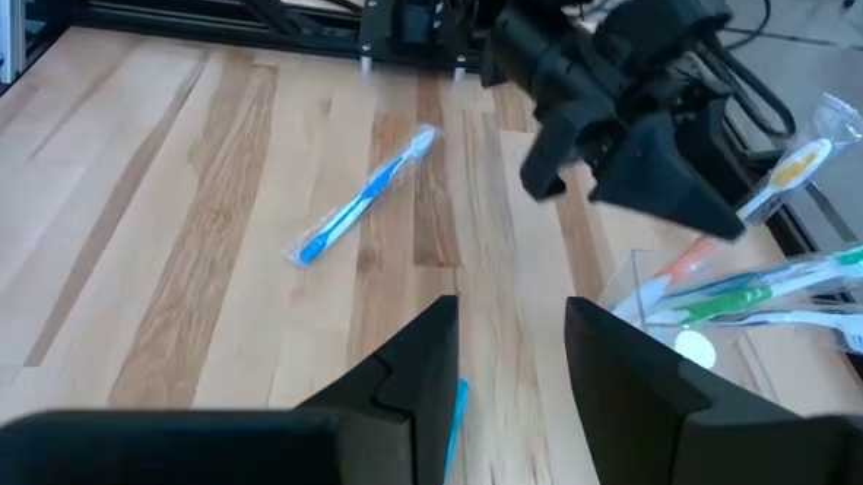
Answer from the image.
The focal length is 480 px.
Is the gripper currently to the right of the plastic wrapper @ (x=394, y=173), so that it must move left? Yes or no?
yes
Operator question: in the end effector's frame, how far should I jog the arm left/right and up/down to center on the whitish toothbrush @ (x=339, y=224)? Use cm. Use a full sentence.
In the tool frame, pointing the fingers straight at the whitish toothbrush @ (x=339, y=224) calls for a shift of 11.4 cm to the left and 7.1 cm down.
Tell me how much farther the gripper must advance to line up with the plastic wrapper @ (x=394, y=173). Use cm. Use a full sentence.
The forward offset of the plastic wrapper @ (x=394, y=173) from the gripper's fingertips along the gripper's pointing direction is 33.1 cm.
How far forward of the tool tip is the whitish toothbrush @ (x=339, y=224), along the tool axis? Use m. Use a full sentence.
The forward offset of the whitish toothbrush @ (x=339, y=224) from the gripper's fingertips along the gripper's pointing direction is 0.264 m.
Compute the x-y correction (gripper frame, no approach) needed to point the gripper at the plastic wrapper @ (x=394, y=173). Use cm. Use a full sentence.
To line the gripper up with the plastic wrapper @ (x=394, y=173) in its own frame, it should move 7.7 cm to the left and 4.5 cm down.
